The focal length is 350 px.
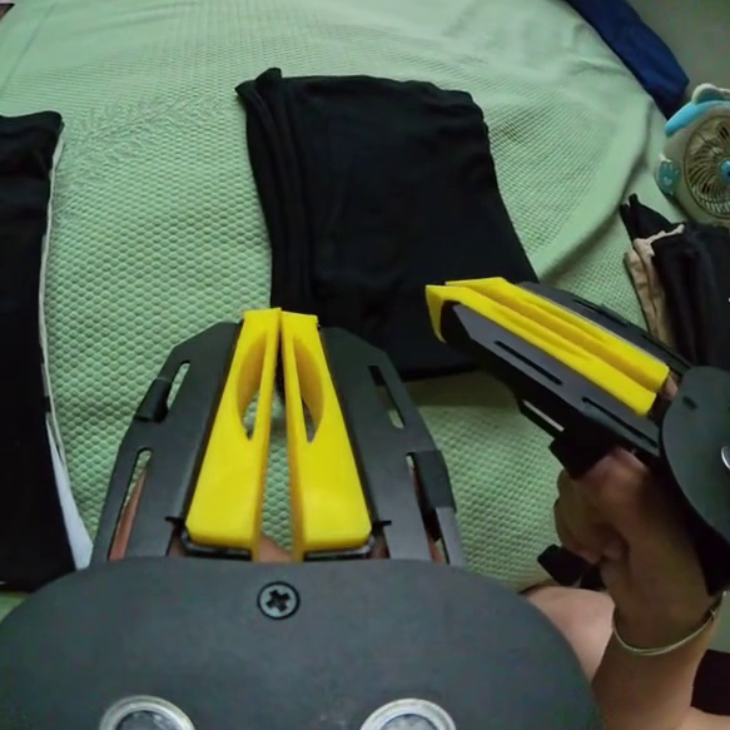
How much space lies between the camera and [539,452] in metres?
0.318

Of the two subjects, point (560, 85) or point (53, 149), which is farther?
point (560, 85)

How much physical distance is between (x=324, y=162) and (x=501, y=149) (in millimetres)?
250

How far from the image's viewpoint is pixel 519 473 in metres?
0.307

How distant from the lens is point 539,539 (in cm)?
30.5

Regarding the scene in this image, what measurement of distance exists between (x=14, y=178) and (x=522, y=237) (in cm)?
48.9

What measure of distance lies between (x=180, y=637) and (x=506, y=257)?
0.363m

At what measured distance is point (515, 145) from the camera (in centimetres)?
39.1

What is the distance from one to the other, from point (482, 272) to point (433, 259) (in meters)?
0.050

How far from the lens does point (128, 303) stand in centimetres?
21.7

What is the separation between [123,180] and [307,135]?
0.563 feet

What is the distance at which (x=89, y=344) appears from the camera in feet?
0.668

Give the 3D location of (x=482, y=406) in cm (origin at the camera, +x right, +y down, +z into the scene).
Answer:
(10.4, 3.6, 30.5)

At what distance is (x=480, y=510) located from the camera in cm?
29.0

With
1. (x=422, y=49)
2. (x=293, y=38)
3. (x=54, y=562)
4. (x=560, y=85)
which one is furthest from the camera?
(x=560, y=85)

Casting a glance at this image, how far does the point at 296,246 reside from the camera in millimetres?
259

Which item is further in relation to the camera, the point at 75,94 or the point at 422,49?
the point at 422,49

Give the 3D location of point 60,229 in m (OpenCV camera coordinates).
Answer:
(-0.251, -0.113, 0.206)

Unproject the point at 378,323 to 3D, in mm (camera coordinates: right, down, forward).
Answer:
(11, -32, 278)

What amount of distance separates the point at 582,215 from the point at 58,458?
0.584 metres

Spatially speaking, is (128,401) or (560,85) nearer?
(128,401)

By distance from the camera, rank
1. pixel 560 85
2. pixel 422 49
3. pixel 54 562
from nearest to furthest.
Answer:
pixel 54 562 → pixel 422 49 → pixel 560 85

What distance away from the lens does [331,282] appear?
267 millimetres
